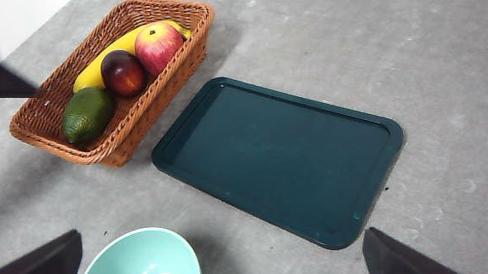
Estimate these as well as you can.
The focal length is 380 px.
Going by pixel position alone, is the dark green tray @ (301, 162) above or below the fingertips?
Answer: above
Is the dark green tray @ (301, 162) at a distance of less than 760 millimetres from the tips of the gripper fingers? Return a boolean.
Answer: true
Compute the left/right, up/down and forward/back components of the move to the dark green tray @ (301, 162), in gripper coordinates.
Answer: right by 88 millimetres, down by 97 millimetres, forward by 287 millimetres
